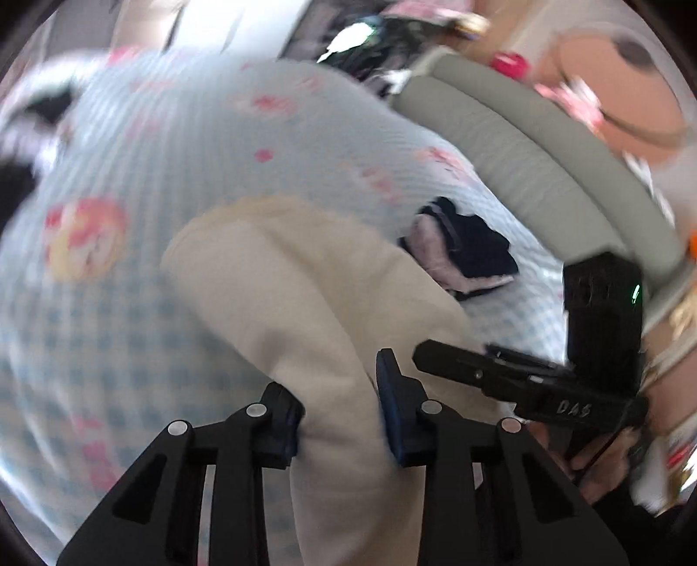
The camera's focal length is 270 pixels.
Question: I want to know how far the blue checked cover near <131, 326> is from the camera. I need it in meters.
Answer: approx. 0.166 meters

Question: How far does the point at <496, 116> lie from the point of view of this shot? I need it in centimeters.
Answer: approx. 79.1 centimeters

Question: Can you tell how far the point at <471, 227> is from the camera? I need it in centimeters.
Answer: approx. 42.7 centimeters

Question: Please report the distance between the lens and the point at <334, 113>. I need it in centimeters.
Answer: approx. 68.7 centimeters

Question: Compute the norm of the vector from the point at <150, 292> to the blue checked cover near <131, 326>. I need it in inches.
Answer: approx. 1.5 inches

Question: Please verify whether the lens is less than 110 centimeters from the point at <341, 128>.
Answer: yes

